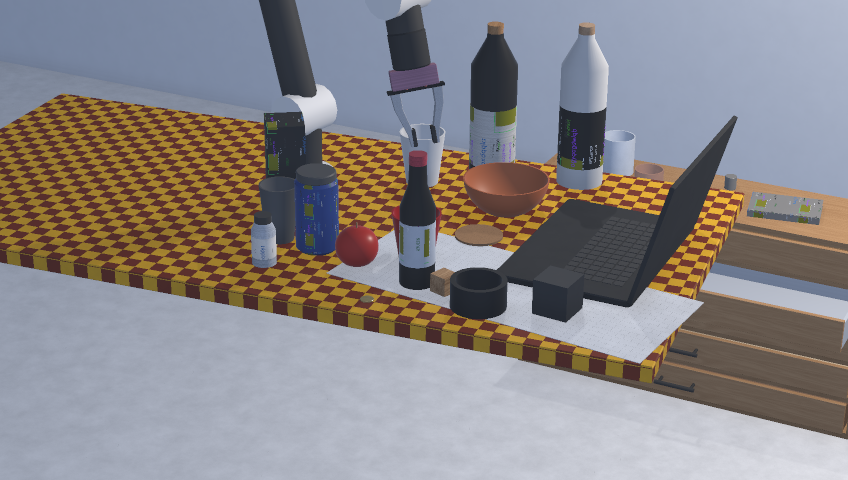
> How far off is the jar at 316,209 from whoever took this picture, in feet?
9 feet
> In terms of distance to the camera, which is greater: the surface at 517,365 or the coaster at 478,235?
the surface at 517,365
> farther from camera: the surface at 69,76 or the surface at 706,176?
the surface at 69,76
